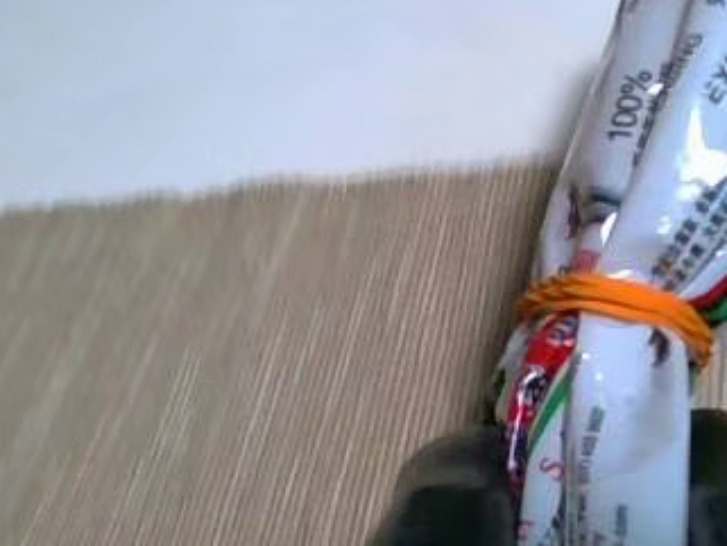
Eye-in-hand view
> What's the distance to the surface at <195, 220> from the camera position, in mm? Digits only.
192
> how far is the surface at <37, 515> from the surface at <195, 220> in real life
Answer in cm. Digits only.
6.4
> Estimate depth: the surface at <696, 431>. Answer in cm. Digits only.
7.8
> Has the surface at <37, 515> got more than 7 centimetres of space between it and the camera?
Yes
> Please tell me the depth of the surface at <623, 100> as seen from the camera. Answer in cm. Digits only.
9.4
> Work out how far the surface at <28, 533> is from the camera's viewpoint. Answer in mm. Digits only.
156
